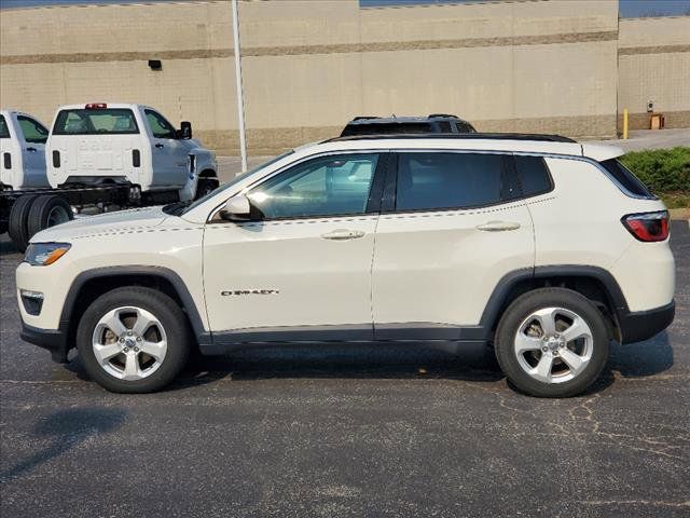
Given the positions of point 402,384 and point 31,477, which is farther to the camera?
point 402,384

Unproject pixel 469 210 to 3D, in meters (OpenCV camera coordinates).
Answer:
(0.84, -0.33, 5.39)

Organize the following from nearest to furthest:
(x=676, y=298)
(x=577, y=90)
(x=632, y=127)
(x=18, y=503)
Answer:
(x=18, y=503)
(x=676, y=298)
(x=577, y=90)
(x=632, y=127)

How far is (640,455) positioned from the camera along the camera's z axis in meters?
4.42

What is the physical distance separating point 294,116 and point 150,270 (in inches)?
1235

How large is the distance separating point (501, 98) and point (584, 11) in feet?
16.5

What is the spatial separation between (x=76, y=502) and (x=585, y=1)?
3475 cm

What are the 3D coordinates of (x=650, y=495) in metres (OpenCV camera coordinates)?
(1.51, 1.17, 3.94)

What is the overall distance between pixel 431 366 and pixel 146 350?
2186mm

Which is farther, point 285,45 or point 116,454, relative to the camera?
point 285,45

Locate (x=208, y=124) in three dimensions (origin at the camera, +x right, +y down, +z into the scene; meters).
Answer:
(-6.28, -6.18, 36.62)

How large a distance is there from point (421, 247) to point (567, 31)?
1265 inches

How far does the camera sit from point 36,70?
3609 cm

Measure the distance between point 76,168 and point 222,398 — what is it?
9.27 m

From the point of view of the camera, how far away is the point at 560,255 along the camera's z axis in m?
5.31

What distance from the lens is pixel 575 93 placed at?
35.1 m

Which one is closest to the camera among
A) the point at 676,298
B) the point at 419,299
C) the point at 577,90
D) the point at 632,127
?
the point at 419,299

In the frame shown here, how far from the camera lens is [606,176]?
17.7 feet

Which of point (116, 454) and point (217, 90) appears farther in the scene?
point (217, 90)

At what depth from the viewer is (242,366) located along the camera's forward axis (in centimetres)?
639

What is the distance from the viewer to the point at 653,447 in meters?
4.52

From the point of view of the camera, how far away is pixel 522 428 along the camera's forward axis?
4.86 meters

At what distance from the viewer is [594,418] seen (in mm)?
5016
